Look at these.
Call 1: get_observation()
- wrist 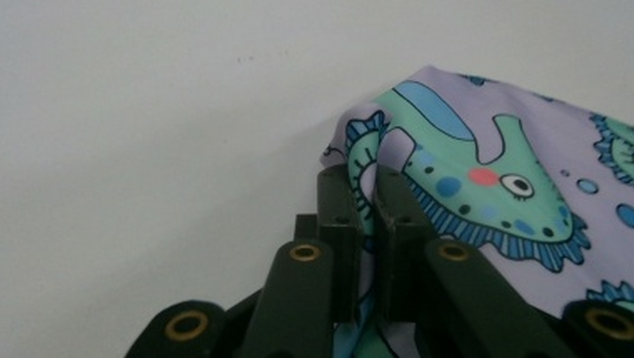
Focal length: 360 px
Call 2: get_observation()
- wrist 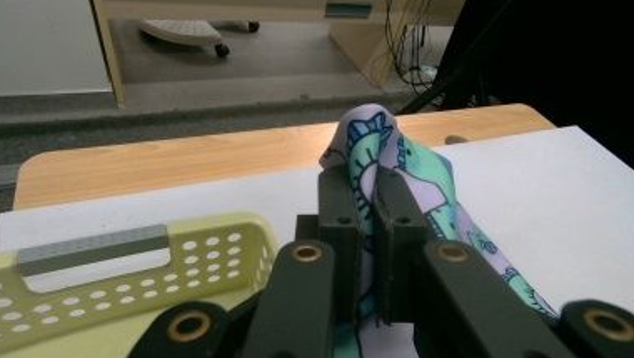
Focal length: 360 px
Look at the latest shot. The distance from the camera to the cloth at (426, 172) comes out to 0.142 metres.
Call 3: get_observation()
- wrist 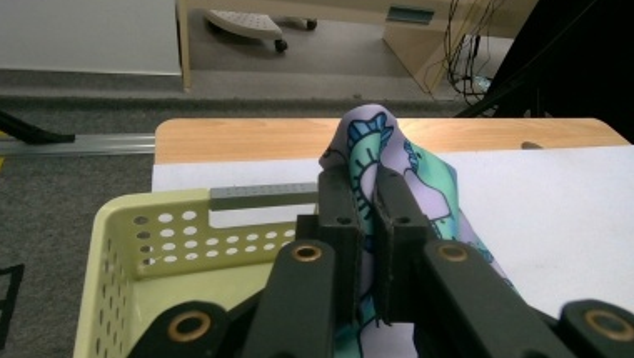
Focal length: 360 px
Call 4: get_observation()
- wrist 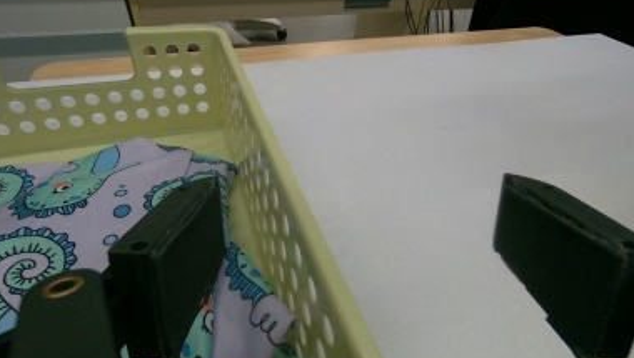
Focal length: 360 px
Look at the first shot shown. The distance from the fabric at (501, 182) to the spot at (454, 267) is 0.090 metres.
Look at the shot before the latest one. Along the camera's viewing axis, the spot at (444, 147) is 0.515 metres out.
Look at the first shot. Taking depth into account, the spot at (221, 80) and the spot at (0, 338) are 0.112 metres apart.
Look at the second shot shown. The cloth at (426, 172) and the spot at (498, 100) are 1.538 metres apart.
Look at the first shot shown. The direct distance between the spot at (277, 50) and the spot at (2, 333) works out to 0.143 metres.
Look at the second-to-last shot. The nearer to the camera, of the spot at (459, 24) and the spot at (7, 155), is the spot at (7, 155).
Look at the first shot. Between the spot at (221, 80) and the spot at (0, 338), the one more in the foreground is the spot at (0, 338).
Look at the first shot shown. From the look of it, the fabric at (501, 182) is 0.143 metres from the camera.
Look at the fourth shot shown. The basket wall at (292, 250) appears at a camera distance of 0.141 metres.
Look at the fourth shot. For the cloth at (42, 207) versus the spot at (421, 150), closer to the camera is the cloth at (42, 207).
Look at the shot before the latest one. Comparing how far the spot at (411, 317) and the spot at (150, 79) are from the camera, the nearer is the spot at (411, 317).
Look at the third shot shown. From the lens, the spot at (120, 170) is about 1.103 metres away.
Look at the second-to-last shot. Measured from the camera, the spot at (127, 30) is 1.189 metres away.
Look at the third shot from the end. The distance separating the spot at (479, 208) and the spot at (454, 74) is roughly 1.225 metres.
